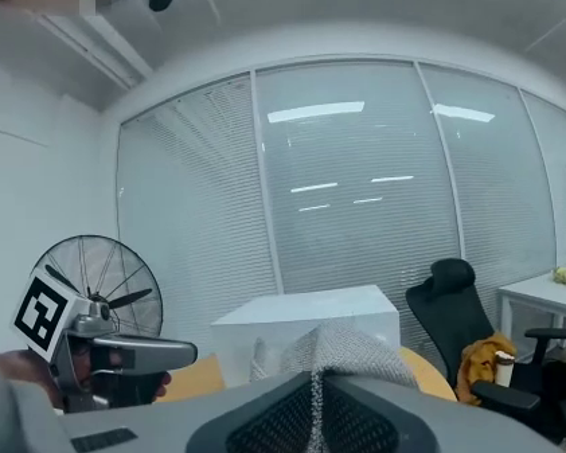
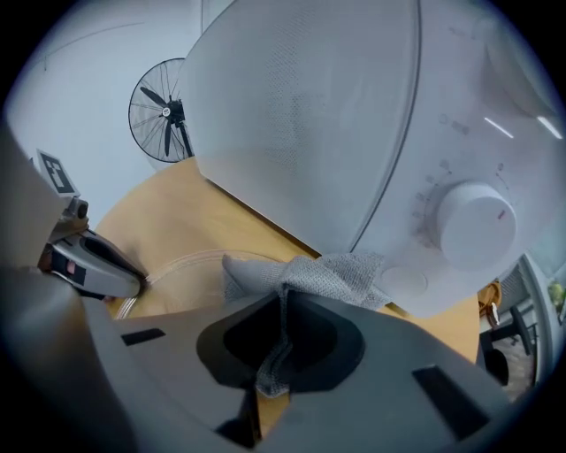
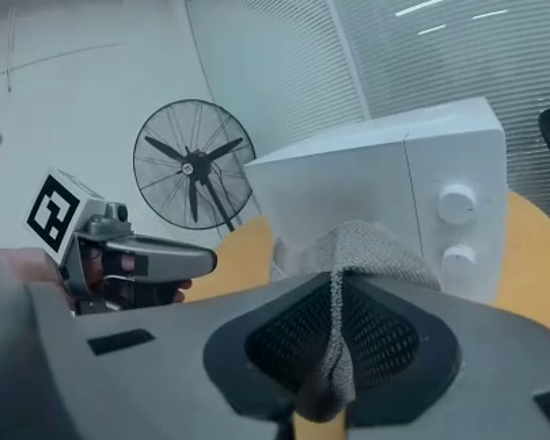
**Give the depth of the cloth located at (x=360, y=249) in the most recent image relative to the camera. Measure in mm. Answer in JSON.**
{"result_mm": 102}

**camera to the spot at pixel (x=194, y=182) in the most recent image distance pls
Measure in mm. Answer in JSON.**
{"result_mm": 1260}

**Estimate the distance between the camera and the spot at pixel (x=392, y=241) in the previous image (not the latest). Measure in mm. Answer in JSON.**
{"result_mm": 71}

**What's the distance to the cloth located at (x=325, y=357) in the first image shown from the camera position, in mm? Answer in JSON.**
{"result_mm": 87}

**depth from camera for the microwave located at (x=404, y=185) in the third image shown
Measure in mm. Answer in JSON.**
{"result_mm": 188}

